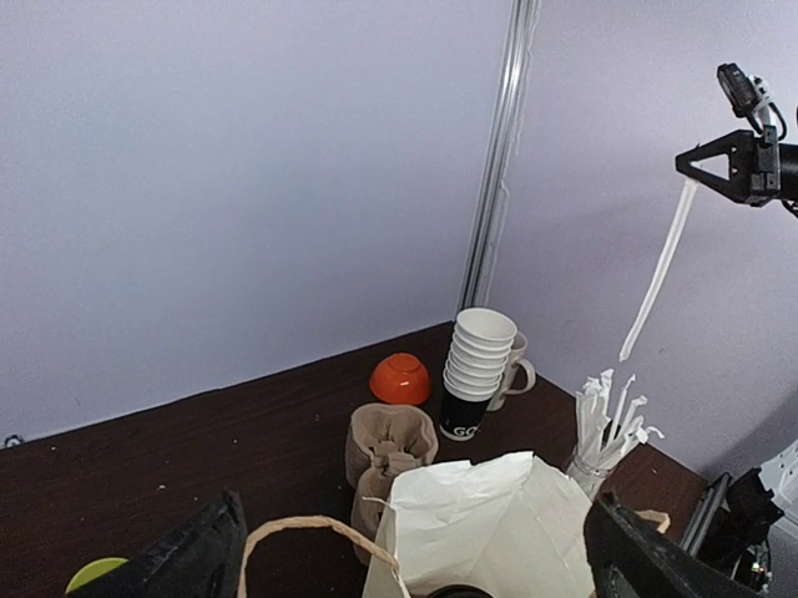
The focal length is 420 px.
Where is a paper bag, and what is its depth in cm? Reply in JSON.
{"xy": [494, 526], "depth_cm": 31.2}
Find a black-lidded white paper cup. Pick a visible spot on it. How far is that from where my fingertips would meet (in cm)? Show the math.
Where the fingertips would meet: pixel (414, 525), depth ≈ 9.3 cm
Black-lidded white paper cup: pixel (464, 408), depth ≈ 62.6 cm
Ahead = object depth − fingertip depth = 62.6 − 9.3 = 53.3 cm
Right of the fingertips ≈ 8.1 cm
Down from the fingertips ≈ 9.5 cm
Total distance = √(ahead² + right² + down²) = √(53.3² + 8.1² + 9.5²) = 54.7 cm
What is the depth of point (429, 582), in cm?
33.7
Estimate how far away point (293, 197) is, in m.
0.651
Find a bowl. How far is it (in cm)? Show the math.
Pixel: (400, 380)
Edge pixels: (371, 377), (430, 380)
Size in pixels = √((430 − 371)² + (380 − 377)²) = 59 px
True size ≈ 10.8 cm
Depth = focal length × true size ÷ size in pixels = 420 × 10.8 ÷ 59 = 76.9 cm
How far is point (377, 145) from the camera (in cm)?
71.0
